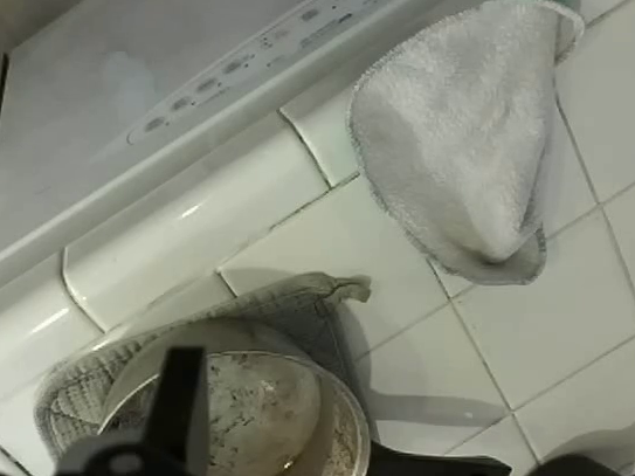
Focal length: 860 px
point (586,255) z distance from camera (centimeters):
57.1
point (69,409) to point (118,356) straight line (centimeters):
4.4
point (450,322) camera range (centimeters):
56.6
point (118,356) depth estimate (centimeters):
51.0
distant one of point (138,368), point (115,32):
point (115,32)
